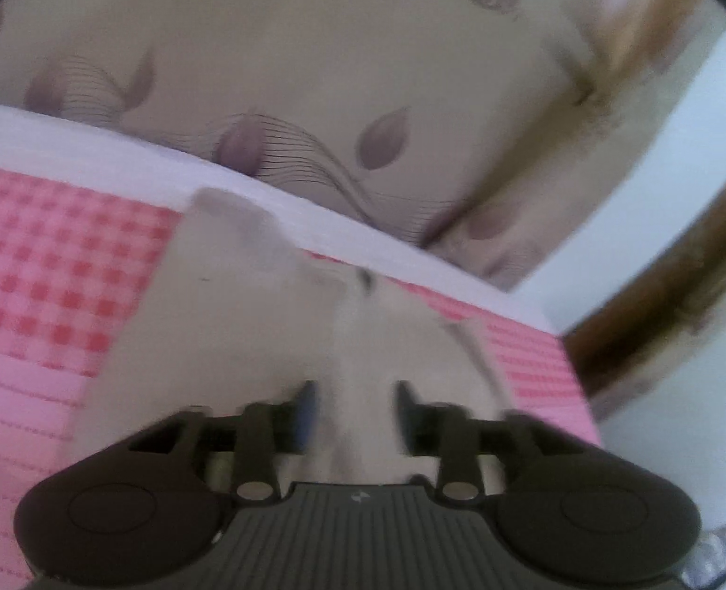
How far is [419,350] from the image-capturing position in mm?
305

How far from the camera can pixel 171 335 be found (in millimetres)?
184

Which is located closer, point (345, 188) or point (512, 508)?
point (512, 508)

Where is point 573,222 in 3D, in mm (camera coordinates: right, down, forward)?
(362, -127, 514)

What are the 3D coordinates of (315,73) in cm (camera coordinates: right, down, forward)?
(-4.5, -21.7, 29.0)

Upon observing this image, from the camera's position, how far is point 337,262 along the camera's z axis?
35.3 cm

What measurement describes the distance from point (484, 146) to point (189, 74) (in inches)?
13.61

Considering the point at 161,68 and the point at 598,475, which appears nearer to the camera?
the point at 598,475

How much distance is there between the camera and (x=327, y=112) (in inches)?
12.96

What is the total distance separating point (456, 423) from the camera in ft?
0.300

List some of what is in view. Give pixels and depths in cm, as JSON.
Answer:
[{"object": "sweater", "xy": [222, 321], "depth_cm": 21.1}]

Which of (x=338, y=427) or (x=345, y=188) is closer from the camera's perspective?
(x=338, y=427)

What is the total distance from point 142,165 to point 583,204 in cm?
60.9

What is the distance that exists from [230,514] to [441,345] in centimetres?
29.4

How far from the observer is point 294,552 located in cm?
4.3

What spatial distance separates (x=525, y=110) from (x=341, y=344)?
0.355 meters

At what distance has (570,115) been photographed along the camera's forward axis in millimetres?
334

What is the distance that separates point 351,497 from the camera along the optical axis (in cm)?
5.8
